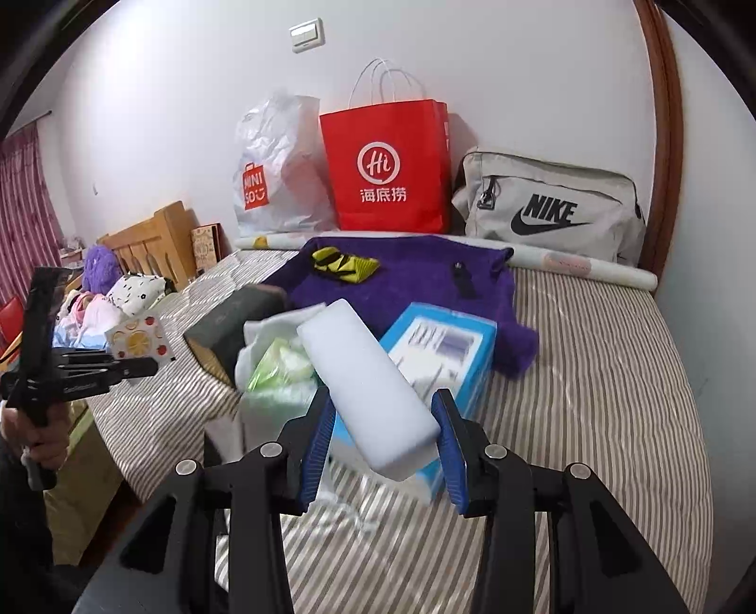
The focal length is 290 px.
If the blue tissue pack and the white foam block at (390, 425) swapped places, would the blue tissue pack end up farther from the camera than it is now? no
Suppose the blue tissue pack were placed in the white foam block at (390, 425)'s spot. Would it appear larger in the camera image than it does now? yes
